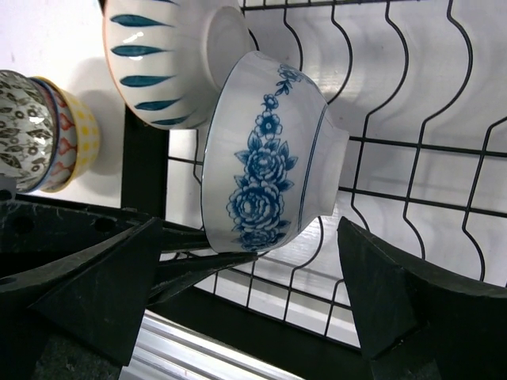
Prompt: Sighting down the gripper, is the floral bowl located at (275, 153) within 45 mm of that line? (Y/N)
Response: Y.

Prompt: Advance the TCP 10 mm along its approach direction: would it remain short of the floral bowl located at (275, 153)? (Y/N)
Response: Y.

